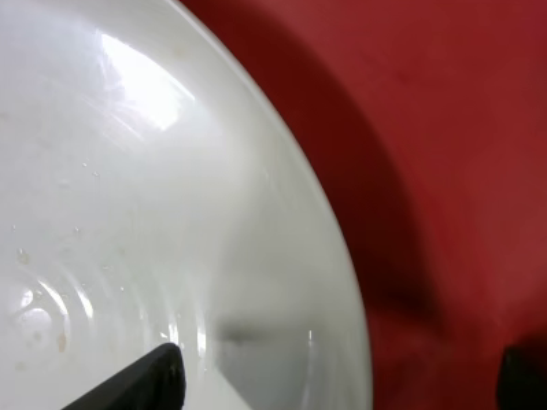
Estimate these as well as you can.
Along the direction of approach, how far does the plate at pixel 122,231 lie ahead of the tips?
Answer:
Around 0.7 in
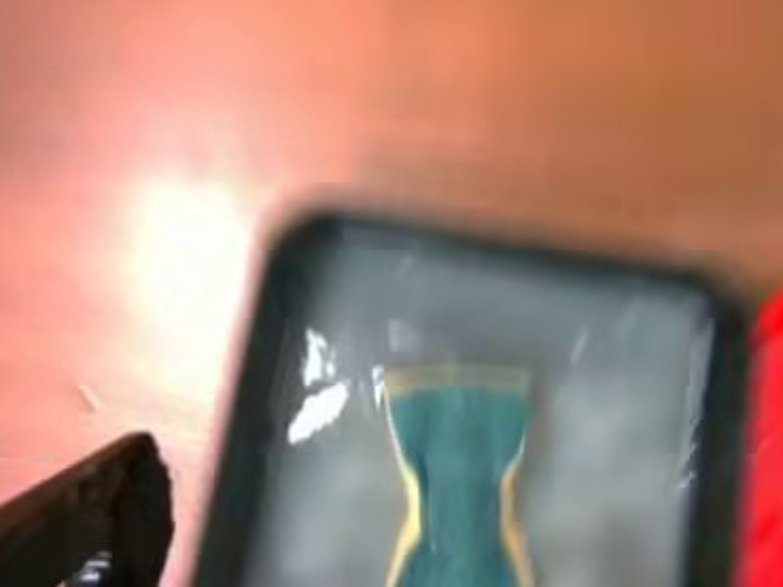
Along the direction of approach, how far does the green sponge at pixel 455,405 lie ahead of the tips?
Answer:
Around 5.4 in
